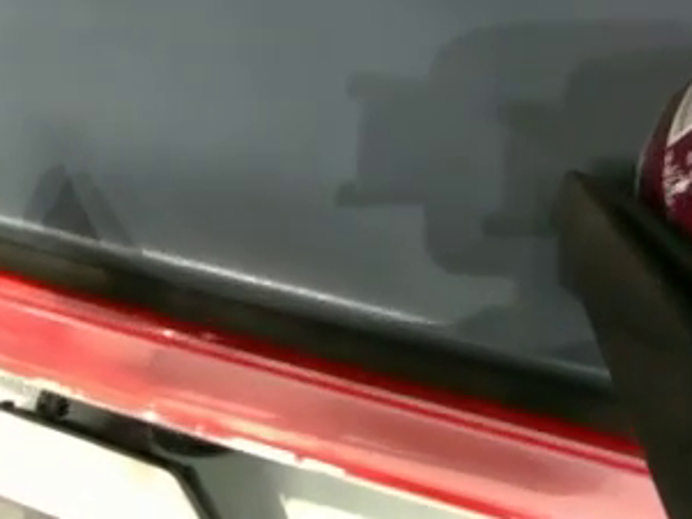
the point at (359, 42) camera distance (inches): 5.8
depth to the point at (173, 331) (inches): 5.5
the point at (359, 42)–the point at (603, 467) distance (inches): 3.4
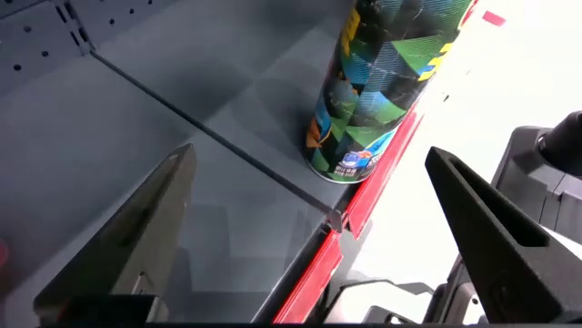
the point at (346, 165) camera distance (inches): 9.0
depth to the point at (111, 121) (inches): 10.2
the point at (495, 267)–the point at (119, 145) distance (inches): 10.4
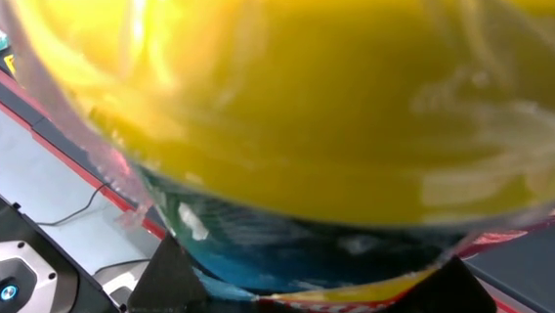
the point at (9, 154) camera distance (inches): 49.7
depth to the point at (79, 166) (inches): 46.8
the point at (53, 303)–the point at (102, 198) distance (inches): 35.8
